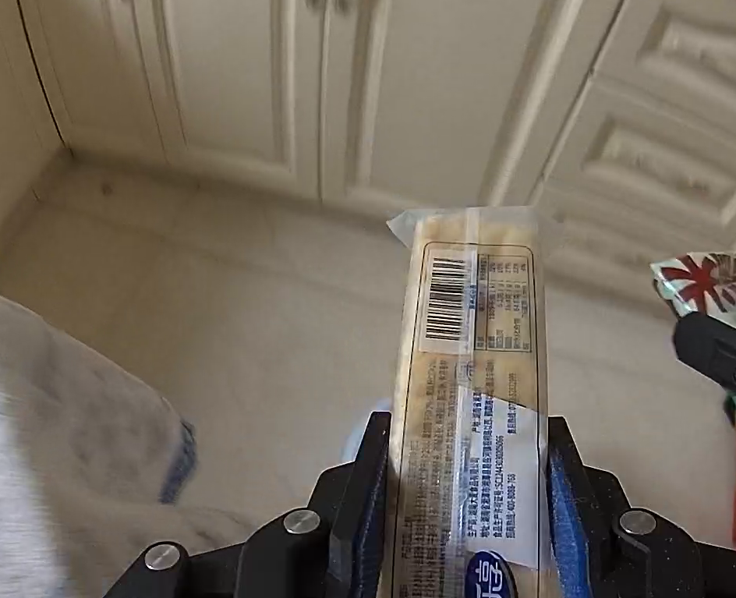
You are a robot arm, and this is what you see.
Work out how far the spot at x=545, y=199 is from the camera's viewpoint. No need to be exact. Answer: About 0.92 meters.
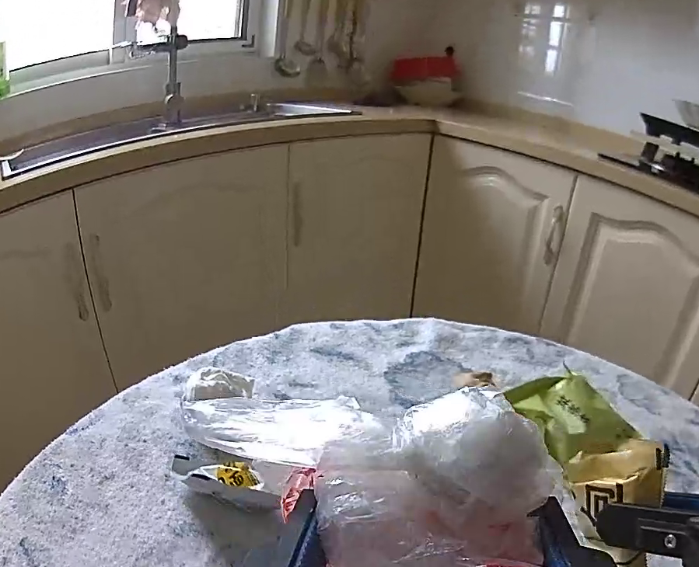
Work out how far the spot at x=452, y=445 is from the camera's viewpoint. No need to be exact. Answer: About 0.12 meters.
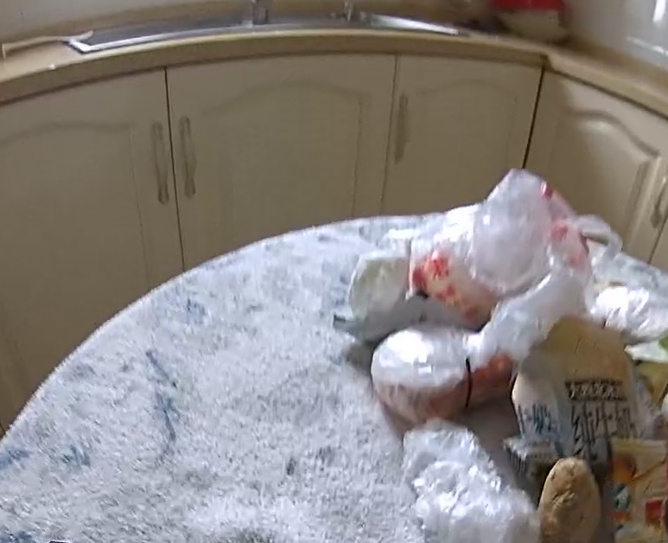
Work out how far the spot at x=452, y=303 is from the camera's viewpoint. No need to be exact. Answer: About 0.29 meters.
